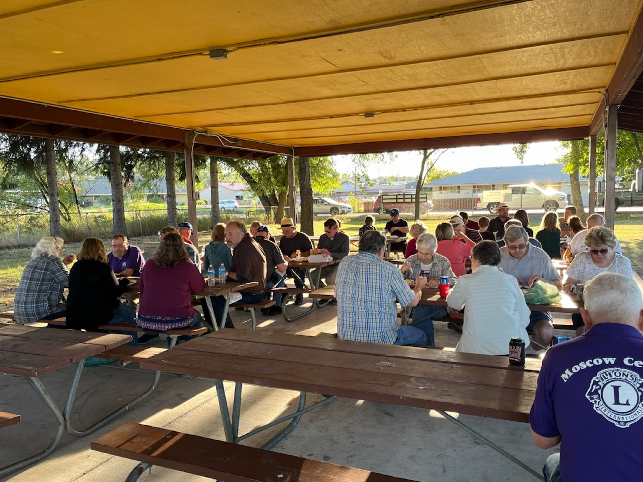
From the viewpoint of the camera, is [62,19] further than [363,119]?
No

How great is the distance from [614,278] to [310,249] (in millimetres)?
6343

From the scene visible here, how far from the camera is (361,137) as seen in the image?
10.2m

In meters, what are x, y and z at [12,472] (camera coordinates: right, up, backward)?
(-1.87, -1.41, -3.11)

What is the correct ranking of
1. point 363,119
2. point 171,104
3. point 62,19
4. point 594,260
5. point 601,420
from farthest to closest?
point 363,119 → point 171,104 → point 594,260 → point 62,19 → point 601,420

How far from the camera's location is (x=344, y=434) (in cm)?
344

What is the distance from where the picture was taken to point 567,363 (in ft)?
5.38

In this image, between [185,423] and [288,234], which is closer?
[185,423]

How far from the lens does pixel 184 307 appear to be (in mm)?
4506

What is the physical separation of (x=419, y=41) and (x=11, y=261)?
14041 millimetres

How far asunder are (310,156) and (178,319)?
7979 mm

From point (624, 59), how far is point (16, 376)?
622 cm

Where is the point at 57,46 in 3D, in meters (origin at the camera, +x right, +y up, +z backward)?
(-2.10, 1.55, -4.11)

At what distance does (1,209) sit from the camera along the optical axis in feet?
83.1

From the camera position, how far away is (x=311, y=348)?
2981 millimetres

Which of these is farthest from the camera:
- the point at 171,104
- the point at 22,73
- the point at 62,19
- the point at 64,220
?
the point at 64,220

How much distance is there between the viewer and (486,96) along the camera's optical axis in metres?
6.32

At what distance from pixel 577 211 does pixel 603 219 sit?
1570cm

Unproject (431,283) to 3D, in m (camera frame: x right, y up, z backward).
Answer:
(1.04, -0.40, -4.81)

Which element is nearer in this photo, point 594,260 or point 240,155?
point 594,260

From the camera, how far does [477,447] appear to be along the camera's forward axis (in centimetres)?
322

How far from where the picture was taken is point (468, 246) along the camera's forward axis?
6.29m

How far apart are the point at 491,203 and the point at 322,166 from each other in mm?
13775
